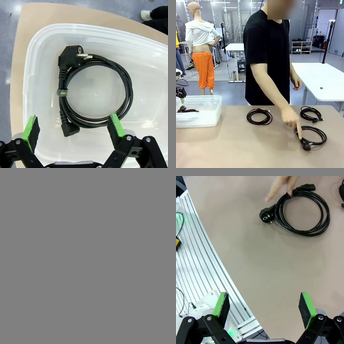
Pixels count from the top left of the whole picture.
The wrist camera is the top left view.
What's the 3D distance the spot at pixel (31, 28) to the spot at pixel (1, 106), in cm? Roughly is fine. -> The distance is about 125 centimeters.
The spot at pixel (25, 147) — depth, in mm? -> The depth is 82 millimeters.
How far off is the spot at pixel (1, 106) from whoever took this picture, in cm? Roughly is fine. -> 115 centimeters or so.
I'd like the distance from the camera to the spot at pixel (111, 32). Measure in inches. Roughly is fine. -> I'd say 5 inches.
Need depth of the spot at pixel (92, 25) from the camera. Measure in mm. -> 134 millimeters from the camera.
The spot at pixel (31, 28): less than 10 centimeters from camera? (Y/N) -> N.
